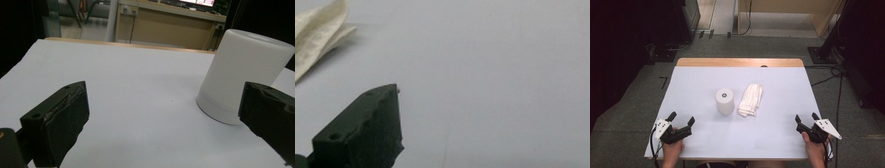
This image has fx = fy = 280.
The scene depth at point (490, 161) is 7 inches.
The scene depth at point (542, 70) is 9 inches.
The scene depth at point (317, 130) is 8 inches.
The scene depth at point (347, 80) is 10 inches.
The scene depth at point (543, 126) is 7 inches.
The scene depth at point (483, 113) is 8 inches.
